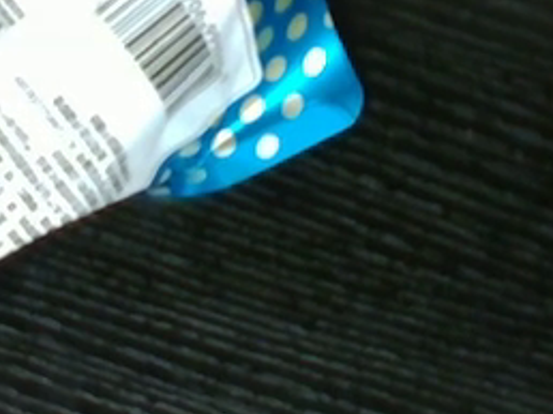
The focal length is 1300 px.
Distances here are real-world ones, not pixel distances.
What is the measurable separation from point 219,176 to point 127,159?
33 millimetres

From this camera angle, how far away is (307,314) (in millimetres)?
305

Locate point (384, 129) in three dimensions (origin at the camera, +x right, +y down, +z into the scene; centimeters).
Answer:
(2.5, -1.8, 30.3)

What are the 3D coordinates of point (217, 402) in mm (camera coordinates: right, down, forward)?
(-14, 46, 306)

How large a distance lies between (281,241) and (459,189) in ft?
0.140

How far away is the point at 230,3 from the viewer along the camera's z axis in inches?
10.45

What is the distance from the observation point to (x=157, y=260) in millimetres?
307

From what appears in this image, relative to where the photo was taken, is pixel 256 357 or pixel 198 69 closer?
pixel 198 69

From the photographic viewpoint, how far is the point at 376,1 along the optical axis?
303mm

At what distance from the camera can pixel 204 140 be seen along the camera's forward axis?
0.291m

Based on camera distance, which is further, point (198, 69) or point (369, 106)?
point (369, 106)

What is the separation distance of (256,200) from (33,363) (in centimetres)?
6.7

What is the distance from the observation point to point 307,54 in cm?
29.2

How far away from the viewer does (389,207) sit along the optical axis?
0.303 m

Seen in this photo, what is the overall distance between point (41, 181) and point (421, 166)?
3.64 inches

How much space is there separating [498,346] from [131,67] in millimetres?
109

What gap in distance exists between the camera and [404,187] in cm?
30.3

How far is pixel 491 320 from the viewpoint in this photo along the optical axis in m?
0.302

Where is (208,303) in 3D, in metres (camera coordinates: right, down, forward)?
(-0.016, 0.023, 0.306)

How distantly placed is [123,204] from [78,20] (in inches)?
2.56
